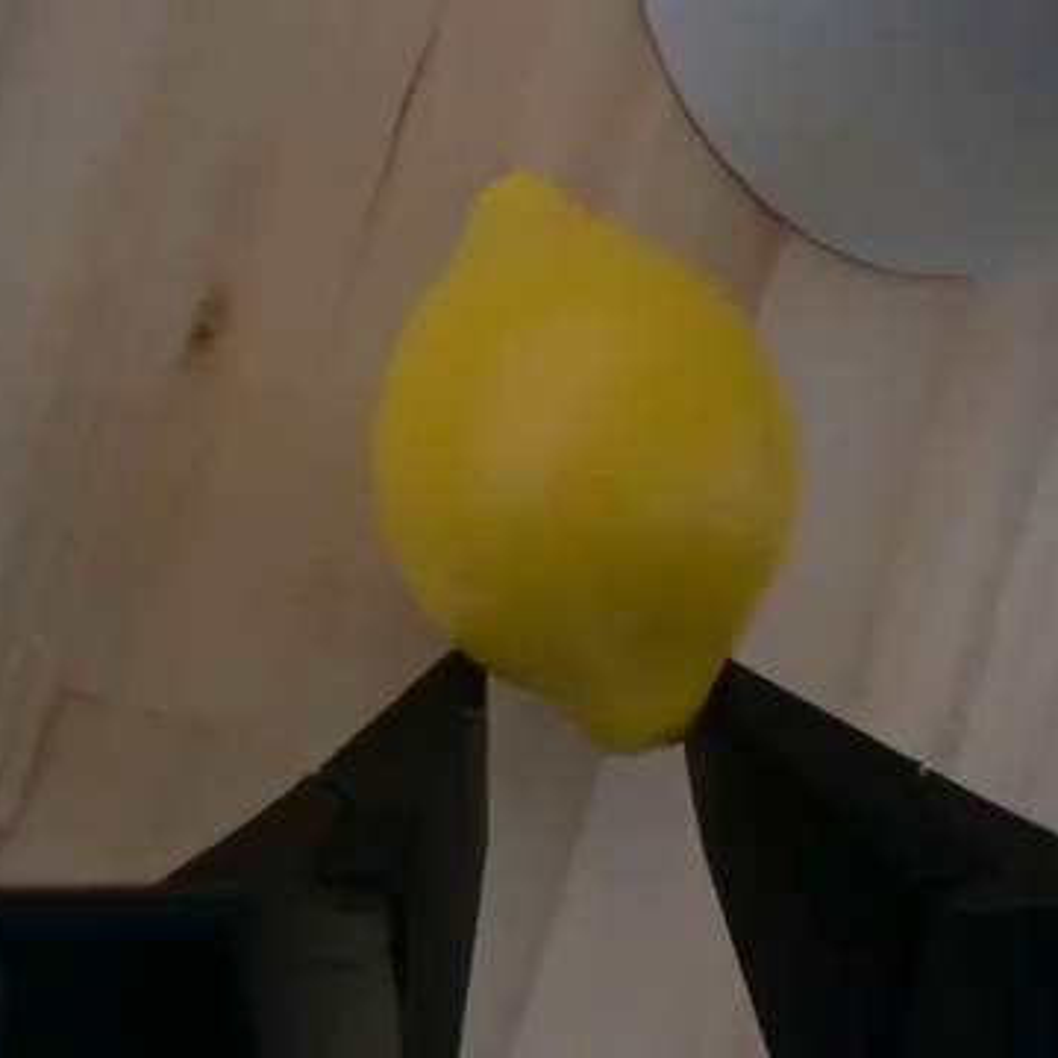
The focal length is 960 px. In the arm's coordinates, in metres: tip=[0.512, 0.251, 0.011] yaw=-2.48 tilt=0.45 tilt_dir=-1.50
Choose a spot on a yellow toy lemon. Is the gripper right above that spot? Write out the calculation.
Yellow toy lemon: pixel (586, 442)
Spot straight below the gripper: (590, 704)
Error right in the image ≈ -0.006 m
Error up in the image ≈ 0.028 m
Image right, in the arm's axes = (cos(yaw), sin(yaw)) = (cos(-2.48), sin(-2.48)) = (-0.789, -0.614)
Image up, in the arm's axes = (-sin(yaw), cos(yaw)) = (0.614, -0.789)
Move = error right · image right + error up · image up = -0.006 · (-0.789, -0.614) + 0.028 · (0.614, -0.789) = (0.022, -0.018) m
Goal = tip + move = (0.512, 0.251) + (0.022, -0.018) = (0.534, 0.233) m
Distance to move = √(0.022² + (-0.018)²) = 0.028 m
Lined up (within 0.02 m)? 0.028 ≥ 0.02, so no
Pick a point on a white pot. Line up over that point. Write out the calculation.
White pot: pixel (956, 130)
Spot straight below the gripper: (590, 704)
Error right in the image ≈ 0.036 m
Error up in the image ≈ 0.063 m
Image right, in the arm's axes = (cos(yaw), sin(yaw)) = (cos(-2.48), sin(-2.48)) = (-0.789, -0.614)
Image up, in the arm's axes = (-sin(yaw), cos(yaw)) = (0.614, -0.789)
Move = error right · image right + error up · image up = 0.036 · (-0.789, -0.614) + 0.063 · (0.614, -0.789) = (0.010, -0.072) m
Goal = tip + move = (0.512, 0.251) + (0.010, -0.072) = (0.522, 0.179) m
Distance to move = √(0.010² + (-0.072)²) = 0.073 m
Already lined up (within 0.02 m)? 0.073 ≥ 0.02, so no
